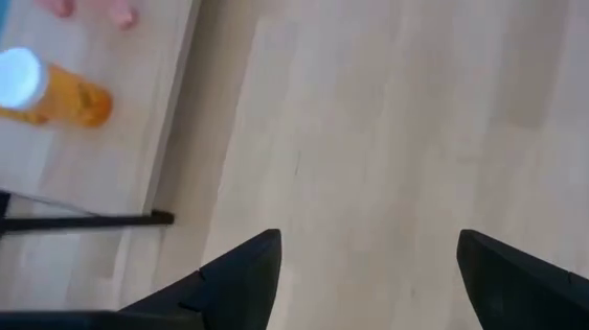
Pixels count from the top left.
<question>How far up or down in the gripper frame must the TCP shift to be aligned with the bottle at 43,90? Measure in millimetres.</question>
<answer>The up/down offset of the bottle at 43,90 from the tool axis, in the gripper frame, is 42 millimetres up.</answer>
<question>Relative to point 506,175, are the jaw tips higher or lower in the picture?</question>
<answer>In the picture, the jaw tips appear lower than point 506,175.</answer>
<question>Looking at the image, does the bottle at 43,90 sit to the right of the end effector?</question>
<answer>Nope.</answer>
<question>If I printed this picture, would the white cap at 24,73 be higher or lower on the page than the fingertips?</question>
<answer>In the picture, the white cap at 24,73 appears higher than the fingertips.</answer>
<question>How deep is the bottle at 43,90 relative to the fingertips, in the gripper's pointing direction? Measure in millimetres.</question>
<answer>155 millimetres more.</answer>
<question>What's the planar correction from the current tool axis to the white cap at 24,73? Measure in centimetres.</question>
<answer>Move the gripper 23.5 centimetres left and 5.3 centimetres up.</answer>
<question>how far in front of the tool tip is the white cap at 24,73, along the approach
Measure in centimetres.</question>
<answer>15.7 centimetres from the fingertips.</answer>
